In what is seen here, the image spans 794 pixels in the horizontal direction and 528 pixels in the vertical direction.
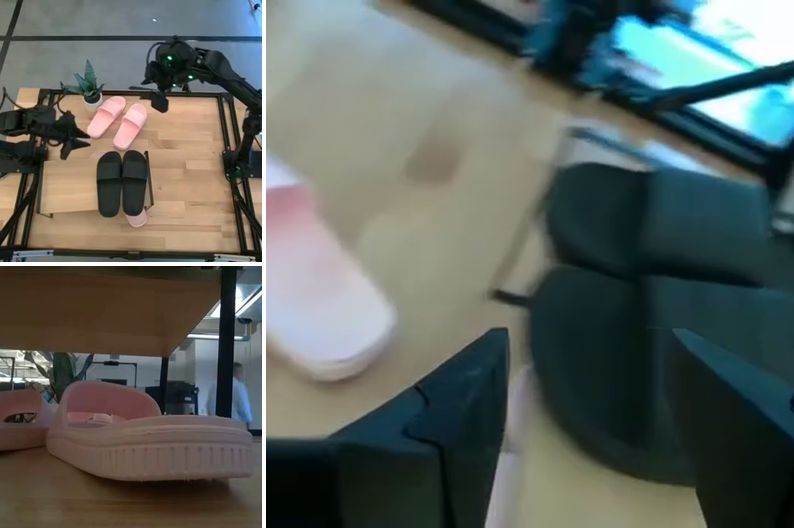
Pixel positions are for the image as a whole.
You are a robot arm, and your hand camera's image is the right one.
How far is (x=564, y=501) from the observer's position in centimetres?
18.9

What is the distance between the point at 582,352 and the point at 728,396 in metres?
0.142

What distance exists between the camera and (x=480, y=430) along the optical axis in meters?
0.077

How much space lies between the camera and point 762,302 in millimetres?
226

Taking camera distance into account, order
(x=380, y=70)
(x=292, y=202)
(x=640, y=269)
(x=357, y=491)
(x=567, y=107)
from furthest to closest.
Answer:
(x=567, y=107)
(x=380, y=70)
(x=292, y=202)
(x=640, y=269)
(x=357, y=491)

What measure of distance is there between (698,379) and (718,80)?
2.211 feet

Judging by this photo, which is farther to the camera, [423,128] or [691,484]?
[423,128]

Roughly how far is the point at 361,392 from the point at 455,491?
0.300 metres

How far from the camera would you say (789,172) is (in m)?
0.702

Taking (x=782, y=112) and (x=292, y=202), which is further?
(x=782, y=112)

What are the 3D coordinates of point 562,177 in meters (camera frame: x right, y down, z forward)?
(0.020, -0.052, 0.289)

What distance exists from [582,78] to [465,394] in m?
0.676

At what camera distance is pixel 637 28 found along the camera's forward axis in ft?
2.877

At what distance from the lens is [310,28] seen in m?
0.544

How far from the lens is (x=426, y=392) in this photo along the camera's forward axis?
2.87 inches

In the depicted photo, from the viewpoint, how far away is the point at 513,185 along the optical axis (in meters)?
0.521

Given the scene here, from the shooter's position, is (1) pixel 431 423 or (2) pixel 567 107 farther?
(2) pixel 567 107

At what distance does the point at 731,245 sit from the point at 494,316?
0.732 ft

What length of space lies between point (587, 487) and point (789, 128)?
71.7cm

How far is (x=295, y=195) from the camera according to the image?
14.03 inches

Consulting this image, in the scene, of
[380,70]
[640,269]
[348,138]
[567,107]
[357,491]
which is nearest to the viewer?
[357,491]

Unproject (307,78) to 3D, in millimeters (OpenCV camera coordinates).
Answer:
(-232, -194, 496)

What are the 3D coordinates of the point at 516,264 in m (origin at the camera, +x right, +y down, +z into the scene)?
(-0.013, 0.001, 0.459)
